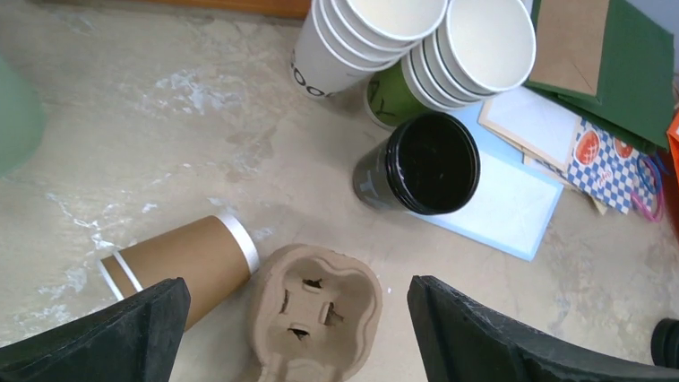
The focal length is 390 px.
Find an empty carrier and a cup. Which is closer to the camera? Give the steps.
Empty carrier: pixel (315, 337), depth ≈ 35.1 cm
Cup: pixel (181, 265), depth ≈ 28.2 cm
Depths: 28.2 < 35.1
Answer: cup
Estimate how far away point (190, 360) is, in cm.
35.1
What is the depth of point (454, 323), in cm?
11.2
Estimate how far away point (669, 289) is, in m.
0.62
